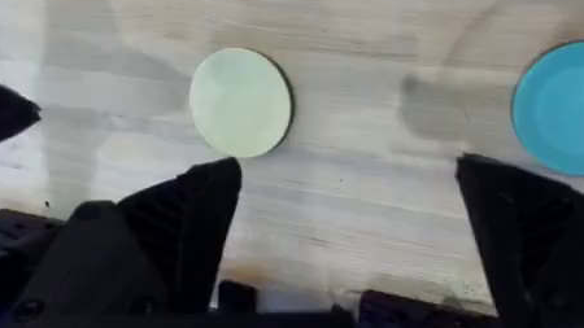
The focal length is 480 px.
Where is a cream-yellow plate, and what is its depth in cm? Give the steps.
Location: (240, 91)
Endpoints: (241, 49), (241, 157)
Apparent size = 157 - 49 = 108 px
Real size ≈ 11.4 cm
Depth = focal length * real size / apparent size = 480 * 11.4 / 108 = 50.7 cm
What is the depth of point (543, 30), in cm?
40.7
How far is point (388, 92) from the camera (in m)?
0.455
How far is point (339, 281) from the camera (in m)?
0.513
